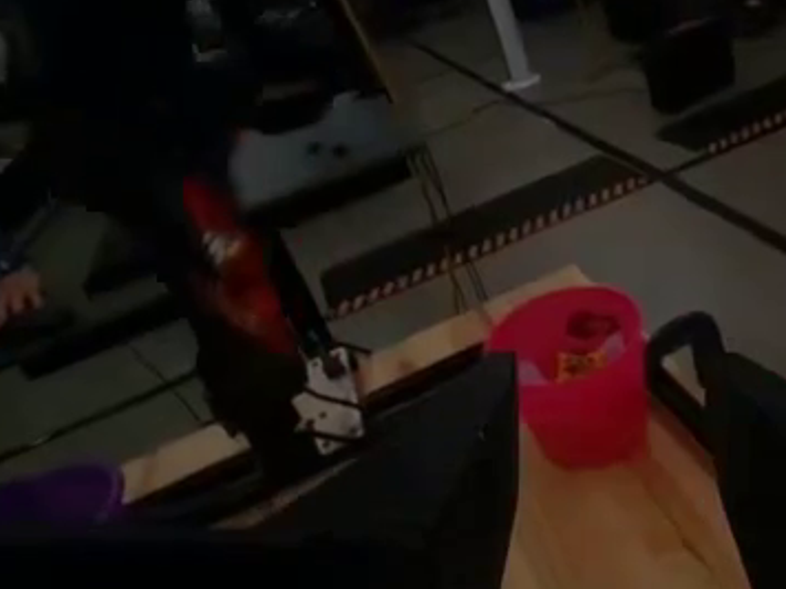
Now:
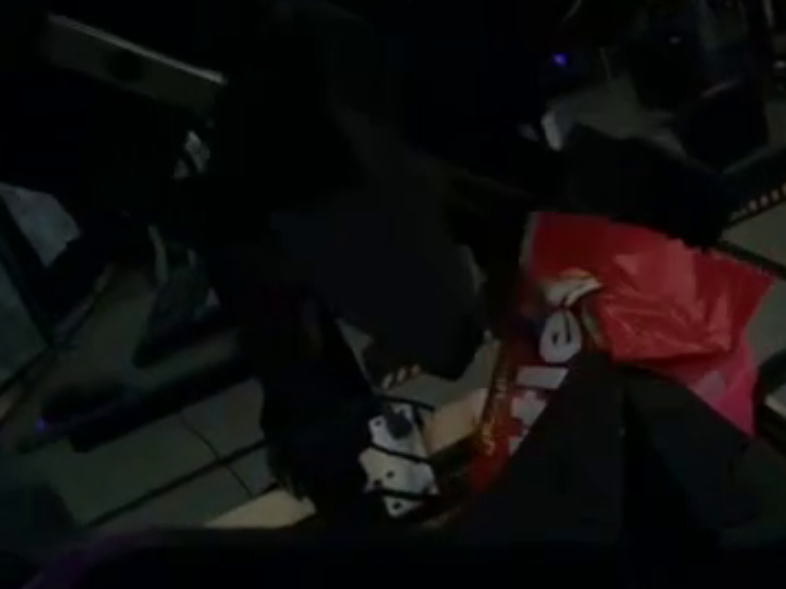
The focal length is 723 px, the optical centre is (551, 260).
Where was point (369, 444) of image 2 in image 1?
[303, 388]
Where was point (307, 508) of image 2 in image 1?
[243, 444]
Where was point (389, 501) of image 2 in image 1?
[319, 441]
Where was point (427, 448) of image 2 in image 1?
[358, 392]
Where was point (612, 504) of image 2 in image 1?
on the gripper
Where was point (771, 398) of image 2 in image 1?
[668, 358]
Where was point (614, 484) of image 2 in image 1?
on the gripper
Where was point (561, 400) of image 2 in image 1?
on the gripper
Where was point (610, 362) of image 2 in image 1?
on the gripper
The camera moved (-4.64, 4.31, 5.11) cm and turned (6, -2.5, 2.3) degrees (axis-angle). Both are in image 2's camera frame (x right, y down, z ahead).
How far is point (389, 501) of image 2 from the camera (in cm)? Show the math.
In image 1: (319, 441)
Lens distortion: small
Corrected for the turn = (319, 441) rotated by (-6, 2.5, -2.3) degrees = (355, 530)
Shift in x = 355 - 389 = -34 px
Pixels from centre = 355 - 551 = -196 px
Depth = (focal length * move right - pixels from centre * move ahead) / shift = (723 * (-4.64) - (-196) * 5.11) / (-34) = (-3354.72 - (-1001.56)) / (-34) = -2353.16 / (-34) = 69.2 cm
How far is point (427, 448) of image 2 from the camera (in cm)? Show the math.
In image 1: (358, 392)
Lens distortion: small
Corrected for the turn = (358, 392) rotated by (-6, 2.5, -2.3) degrees = (394, 477)
Shift in x = 394 - 427 = -33 px
Pixels from centre = 394 - 551 = -157 px
Depth = (focal length * move right - pixels from centre * move ahead) / shift = (723 * (-4.64) - (-157) * 5.11) / (-33) = (-3354.72 - (-802.27)) / (-33) = -2552.45 / (-33) = 77.3 cm
